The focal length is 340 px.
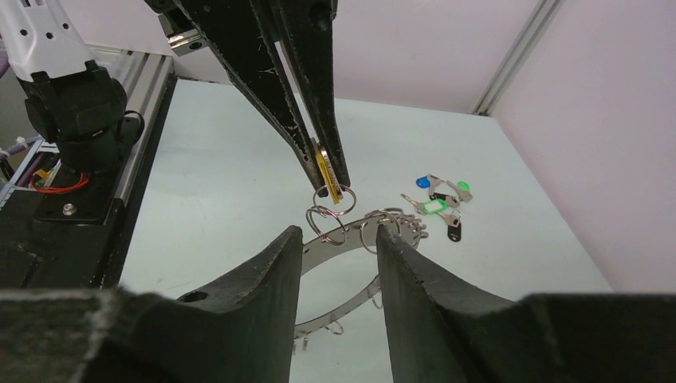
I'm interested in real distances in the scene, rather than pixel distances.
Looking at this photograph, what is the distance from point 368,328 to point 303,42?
14.31 inches

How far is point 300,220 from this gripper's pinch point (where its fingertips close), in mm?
343

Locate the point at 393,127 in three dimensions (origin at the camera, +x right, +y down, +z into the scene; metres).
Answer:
(0.107, -0.133, 0.695)

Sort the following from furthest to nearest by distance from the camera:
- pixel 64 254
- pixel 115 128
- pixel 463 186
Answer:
1. pixel 463 186
2. pixel 115 128
3. pixel 64 254

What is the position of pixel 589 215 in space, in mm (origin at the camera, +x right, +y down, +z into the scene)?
(432, 38, 590)

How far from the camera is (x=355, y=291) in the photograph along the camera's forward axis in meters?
0.433

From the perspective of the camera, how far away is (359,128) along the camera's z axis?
2.184 feet

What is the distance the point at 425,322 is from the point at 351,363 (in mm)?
349

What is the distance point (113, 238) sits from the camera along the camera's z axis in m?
0.409

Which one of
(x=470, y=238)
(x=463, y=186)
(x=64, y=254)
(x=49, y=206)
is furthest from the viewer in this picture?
(x=463, y=186)

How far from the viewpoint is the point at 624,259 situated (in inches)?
20.96

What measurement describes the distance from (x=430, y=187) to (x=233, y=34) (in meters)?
0.527

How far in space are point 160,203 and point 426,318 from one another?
0.464m

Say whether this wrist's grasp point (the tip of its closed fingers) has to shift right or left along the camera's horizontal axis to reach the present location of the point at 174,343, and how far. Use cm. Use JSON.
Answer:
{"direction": "left", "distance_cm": 1.9}

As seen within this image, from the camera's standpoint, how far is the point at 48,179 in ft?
1.419

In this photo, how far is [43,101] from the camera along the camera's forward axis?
1.125 feet

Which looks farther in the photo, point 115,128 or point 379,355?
point 115,128

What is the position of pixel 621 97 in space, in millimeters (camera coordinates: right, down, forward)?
(454, -154, 549)

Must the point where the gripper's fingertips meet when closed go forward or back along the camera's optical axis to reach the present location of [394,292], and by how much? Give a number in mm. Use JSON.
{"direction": "back", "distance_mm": 51}

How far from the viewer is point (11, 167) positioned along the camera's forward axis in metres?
0.437

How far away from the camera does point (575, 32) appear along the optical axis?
632 millimetres

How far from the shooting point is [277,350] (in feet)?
0.286

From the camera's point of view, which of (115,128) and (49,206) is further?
(115,128)

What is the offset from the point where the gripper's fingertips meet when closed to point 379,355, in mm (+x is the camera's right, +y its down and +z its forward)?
(45, 168, 239)

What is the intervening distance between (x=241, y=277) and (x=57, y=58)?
39.1cm

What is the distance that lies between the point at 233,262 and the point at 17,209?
25.5 centimetres
